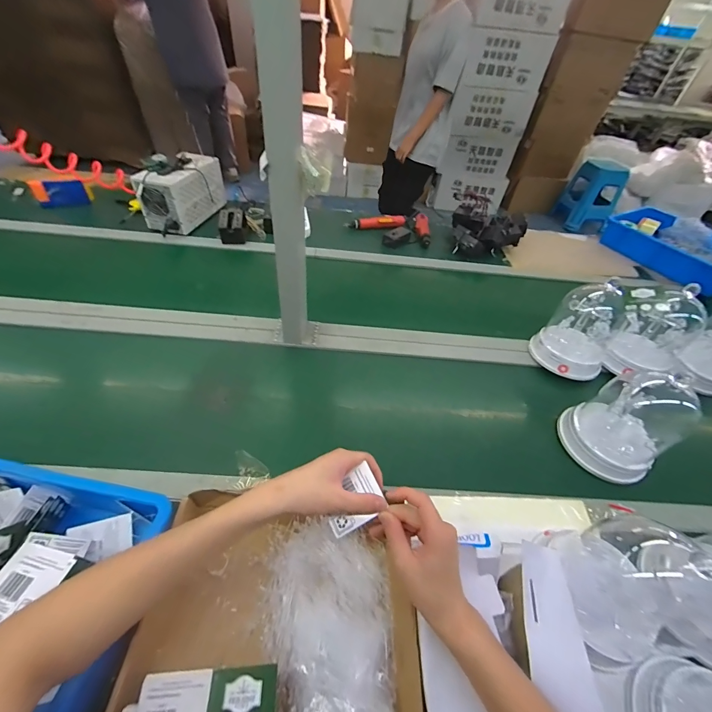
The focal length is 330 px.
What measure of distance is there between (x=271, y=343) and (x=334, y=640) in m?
0.530

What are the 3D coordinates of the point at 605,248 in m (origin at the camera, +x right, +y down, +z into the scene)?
(0.912, -0.391, 1.191)

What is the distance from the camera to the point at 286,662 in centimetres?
36.4

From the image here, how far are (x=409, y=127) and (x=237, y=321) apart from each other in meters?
1.525

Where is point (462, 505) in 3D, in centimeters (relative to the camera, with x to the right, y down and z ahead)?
(17.0, 23.8, 52.0)

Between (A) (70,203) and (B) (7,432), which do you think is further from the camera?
(B) (7,432)

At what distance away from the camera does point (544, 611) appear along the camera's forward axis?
0.388m

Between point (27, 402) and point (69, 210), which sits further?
point (27, 402)

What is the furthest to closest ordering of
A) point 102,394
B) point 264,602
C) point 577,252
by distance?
point 102,394 → point 577,252 → point 264,602

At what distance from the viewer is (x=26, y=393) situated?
1.210 meters

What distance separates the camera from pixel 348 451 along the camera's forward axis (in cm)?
40.2

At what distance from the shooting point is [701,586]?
0.350 m

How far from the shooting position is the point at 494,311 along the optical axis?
114.7 centimetres

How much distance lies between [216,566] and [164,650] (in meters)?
0.089

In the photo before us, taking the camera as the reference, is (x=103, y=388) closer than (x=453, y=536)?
No

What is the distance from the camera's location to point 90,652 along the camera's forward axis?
0.280 m

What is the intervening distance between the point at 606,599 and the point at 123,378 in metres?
1.566

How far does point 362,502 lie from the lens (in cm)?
37.0

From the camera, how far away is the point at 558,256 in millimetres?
1105

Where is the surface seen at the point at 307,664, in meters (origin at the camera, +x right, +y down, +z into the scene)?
(-0.054, 0.342, 0.362)

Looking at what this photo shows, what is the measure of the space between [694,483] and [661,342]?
60.6cm

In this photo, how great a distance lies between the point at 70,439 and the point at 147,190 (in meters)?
1.068

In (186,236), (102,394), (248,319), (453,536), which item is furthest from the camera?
(102,394)
